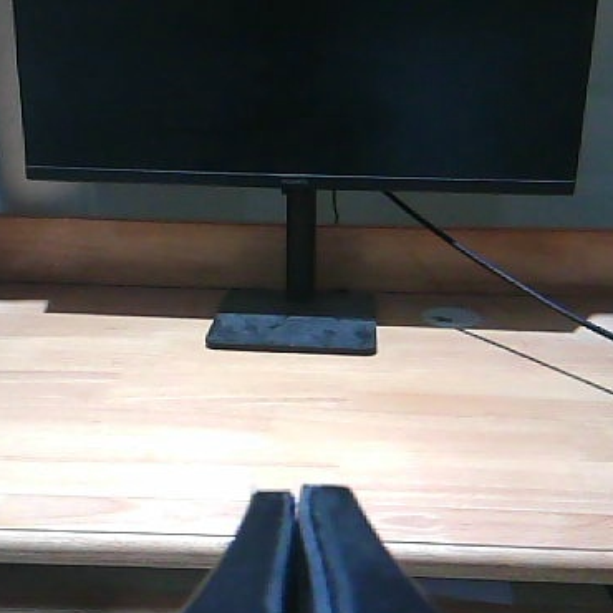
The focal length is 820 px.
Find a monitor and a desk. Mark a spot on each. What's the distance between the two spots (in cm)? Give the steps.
Monitor: pixel (300, 72), depth ≈ 81.6 cm
Desk: pixel (269, 421), depth ≈ 67.5 cm
Offset in the image plane ≈ 33.6 cm
Depth offset = 81.6 - 67.5 = 14.1 cm
Distance = √(offset in the image plane² + depth offset²) = √(33.6² + 14.1²) = 36.4 cm
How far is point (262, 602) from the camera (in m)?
0.085
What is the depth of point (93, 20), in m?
0.804
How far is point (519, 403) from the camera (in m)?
0.716
